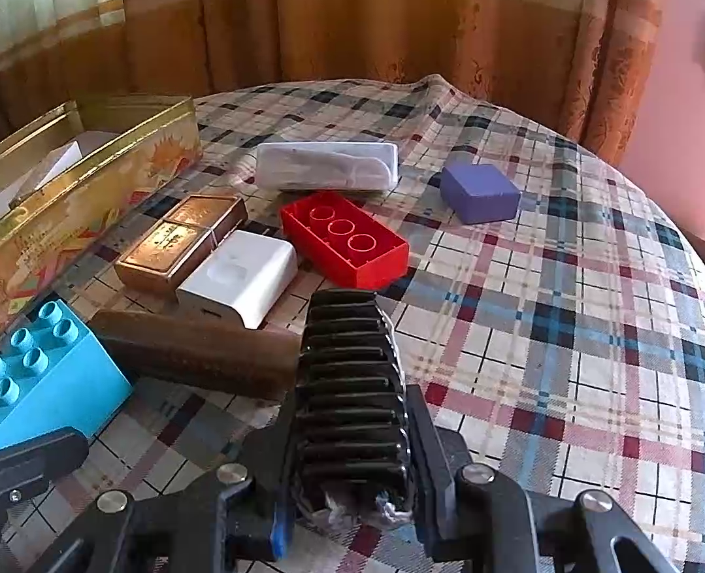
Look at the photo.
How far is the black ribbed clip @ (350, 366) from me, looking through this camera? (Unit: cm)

~10.0 cm

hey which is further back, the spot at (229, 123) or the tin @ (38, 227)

The spot at (229, 123)

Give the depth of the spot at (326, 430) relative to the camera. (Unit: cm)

~8.6 cm

